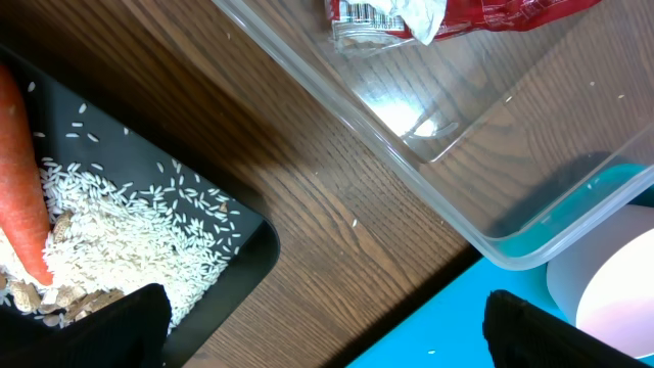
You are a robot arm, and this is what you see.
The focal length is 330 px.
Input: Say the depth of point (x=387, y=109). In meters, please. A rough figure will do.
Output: ~0.20 meters
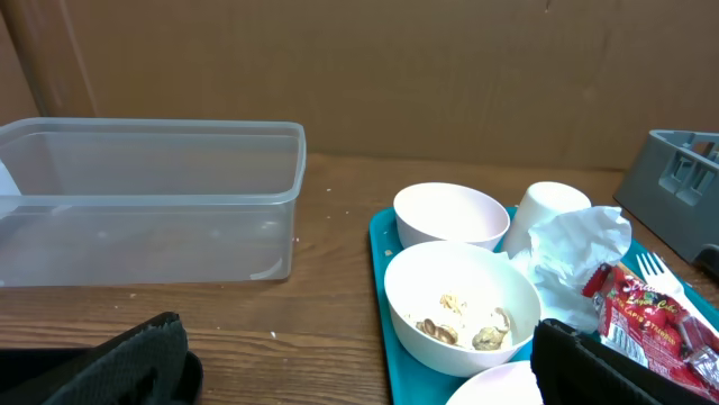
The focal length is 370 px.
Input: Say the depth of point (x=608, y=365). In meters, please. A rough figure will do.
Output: ~0.07 meters
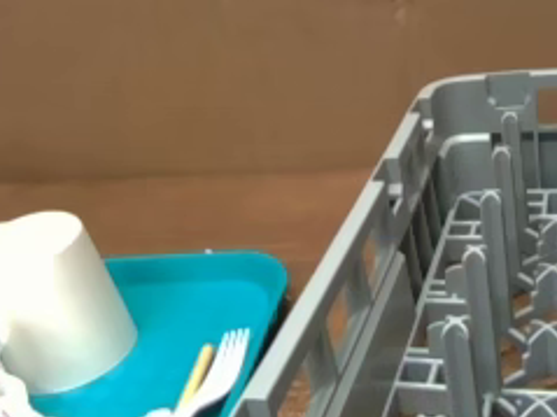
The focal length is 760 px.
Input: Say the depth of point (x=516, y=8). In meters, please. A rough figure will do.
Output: ~0.55 meters
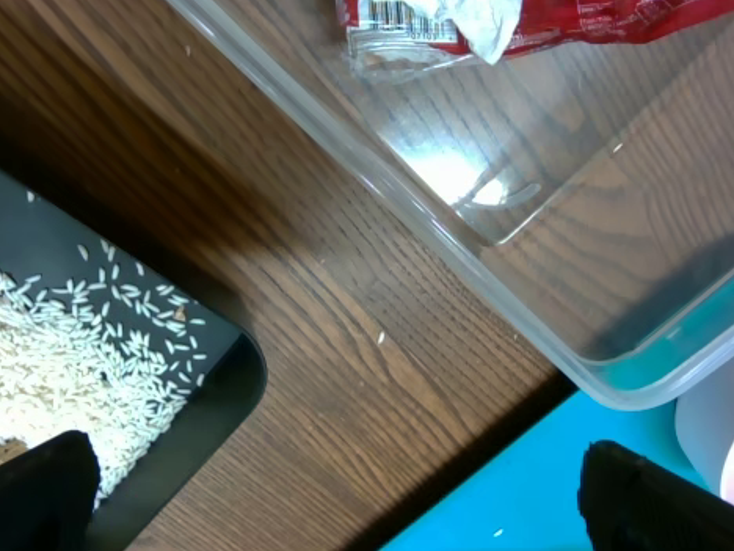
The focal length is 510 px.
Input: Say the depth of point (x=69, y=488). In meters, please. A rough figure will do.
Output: ~0.08 meters
